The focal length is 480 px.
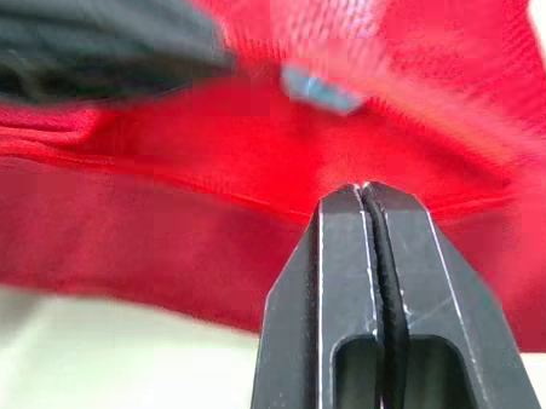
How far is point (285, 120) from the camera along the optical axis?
0.429 feet

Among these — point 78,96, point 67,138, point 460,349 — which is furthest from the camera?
point 67,138

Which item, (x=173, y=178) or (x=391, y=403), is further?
(x=173, y=178)

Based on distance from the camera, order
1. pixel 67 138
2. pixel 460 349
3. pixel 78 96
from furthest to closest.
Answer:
pixel 67 138
pixel 78 96
pixel 460 349

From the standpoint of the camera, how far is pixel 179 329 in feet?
0.383

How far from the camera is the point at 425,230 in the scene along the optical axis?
6.9cm

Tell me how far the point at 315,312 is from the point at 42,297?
8.9 cm

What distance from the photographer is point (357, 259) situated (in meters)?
0.065

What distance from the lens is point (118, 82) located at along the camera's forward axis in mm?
107

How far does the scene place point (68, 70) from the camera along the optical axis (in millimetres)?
100

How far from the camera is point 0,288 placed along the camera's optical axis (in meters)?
0.125

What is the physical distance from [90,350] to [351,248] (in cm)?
7.9

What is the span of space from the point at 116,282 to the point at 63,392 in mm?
27

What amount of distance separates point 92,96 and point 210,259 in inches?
1.89

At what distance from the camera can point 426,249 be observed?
0.066 metres

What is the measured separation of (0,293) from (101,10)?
7.6cm

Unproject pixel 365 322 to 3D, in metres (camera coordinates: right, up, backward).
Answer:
(0.011, -0.014, -0.058)

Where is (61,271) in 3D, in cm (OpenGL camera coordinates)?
(-5.4, -1.7, -12.5)

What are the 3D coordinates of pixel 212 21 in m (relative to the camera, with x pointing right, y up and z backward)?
(-0.014, 0.043, -0.110)

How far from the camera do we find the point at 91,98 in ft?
0.359

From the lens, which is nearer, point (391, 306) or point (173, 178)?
point (391, 306)

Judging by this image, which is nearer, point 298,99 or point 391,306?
point 391,306
